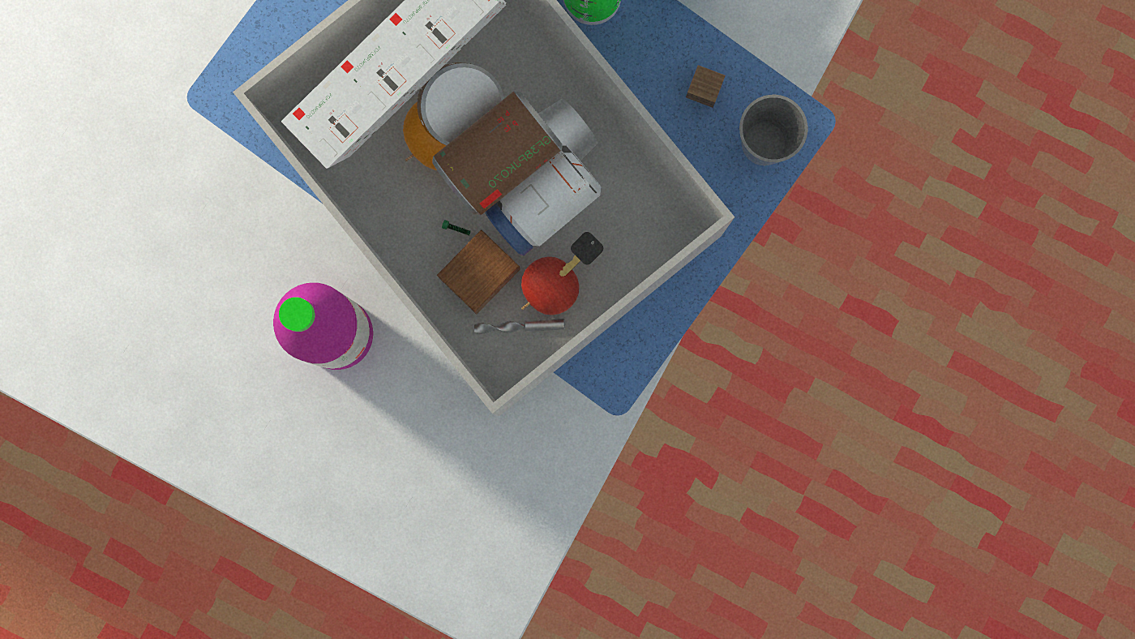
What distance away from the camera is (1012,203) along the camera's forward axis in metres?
2.91

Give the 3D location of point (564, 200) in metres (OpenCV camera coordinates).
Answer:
(-0.003, -0.116, 1.865)

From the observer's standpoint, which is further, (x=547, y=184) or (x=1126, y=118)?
(x=1126, y=118)

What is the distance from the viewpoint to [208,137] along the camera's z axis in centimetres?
201.0

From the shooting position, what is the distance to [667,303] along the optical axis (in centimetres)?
199.7

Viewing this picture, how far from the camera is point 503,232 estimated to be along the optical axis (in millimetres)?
1870

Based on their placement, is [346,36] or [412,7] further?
[346,36]

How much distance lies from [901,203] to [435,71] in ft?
4.03

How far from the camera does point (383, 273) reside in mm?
1829

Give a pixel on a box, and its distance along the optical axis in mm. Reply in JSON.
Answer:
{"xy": [384, 74], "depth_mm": 1731}

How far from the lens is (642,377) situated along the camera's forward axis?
1.99 meters

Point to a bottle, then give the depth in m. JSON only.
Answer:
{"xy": [323, 327], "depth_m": 1.762}

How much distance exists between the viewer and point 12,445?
113.67 inches

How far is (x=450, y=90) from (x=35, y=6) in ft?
1.57

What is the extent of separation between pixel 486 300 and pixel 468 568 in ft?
0.92

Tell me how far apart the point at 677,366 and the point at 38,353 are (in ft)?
3.78

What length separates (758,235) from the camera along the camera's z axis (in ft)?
9.53

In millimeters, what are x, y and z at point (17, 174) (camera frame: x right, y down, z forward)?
(-580, -153, 2008)

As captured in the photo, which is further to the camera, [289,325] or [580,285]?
[580,285]
